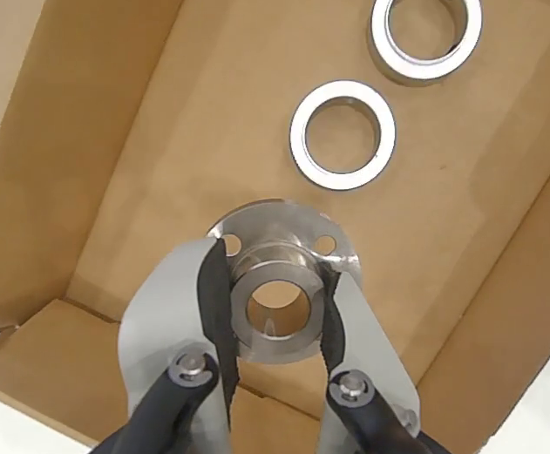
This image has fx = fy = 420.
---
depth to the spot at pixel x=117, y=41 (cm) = 20
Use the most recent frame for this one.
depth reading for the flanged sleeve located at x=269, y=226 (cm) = 12
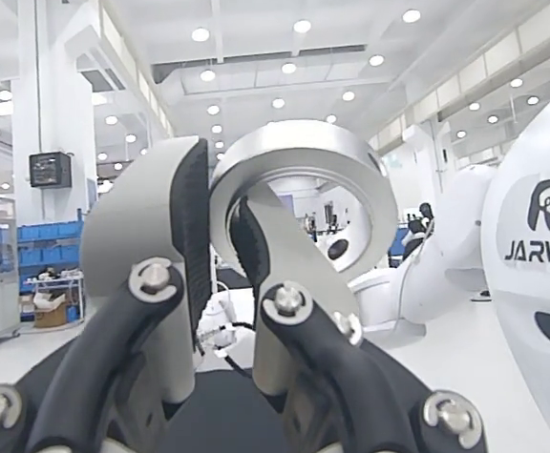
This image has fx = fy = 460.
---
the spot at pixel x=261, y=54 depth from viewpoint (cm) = 877
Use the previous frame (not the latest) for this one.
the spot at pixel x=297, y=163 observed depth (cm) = 21
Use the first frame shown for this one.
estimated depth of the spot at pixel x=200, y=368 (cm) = 8
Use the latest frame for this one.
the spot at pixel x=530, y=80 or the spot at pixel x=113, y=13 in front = spot at pixel x=113, y=13
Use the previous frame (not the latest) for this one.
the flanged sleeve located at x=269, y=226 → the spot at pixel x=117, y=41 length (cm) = 13
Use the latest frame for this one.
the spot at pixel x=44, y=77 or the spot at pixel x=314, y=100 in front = spot at pixel x=44, y=77
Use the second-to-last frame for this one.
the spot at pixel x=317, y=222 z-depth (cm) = 13
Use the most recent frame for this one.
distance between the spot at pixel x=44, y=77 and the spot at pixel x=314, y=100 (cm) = 554
